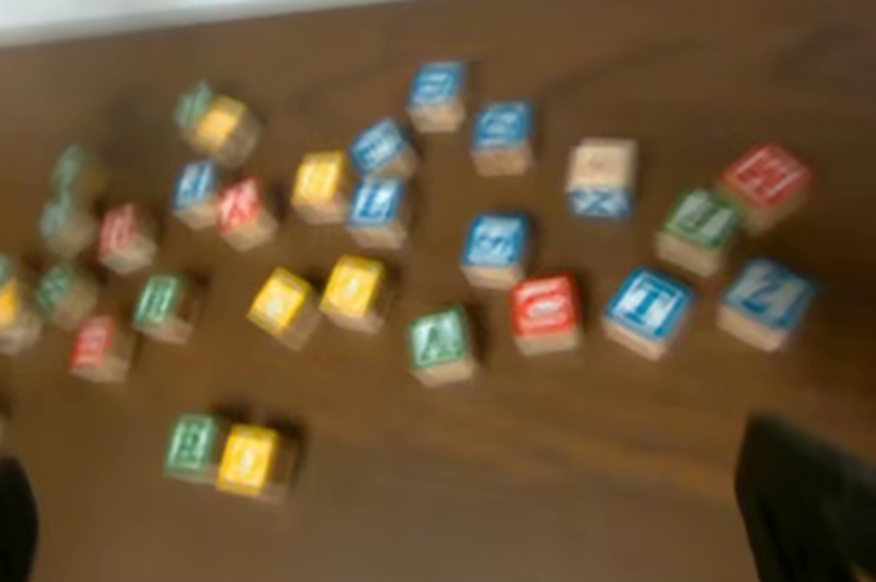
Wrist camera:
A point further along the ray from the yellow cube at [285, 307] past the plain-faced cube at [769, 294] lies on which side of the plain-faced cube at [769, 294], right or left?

Right

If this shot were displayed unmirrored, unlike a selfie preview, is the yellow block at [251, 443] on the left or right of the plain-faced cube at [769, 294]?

Left

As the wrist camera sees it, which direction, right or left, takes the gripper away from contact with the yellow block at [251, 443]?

Right

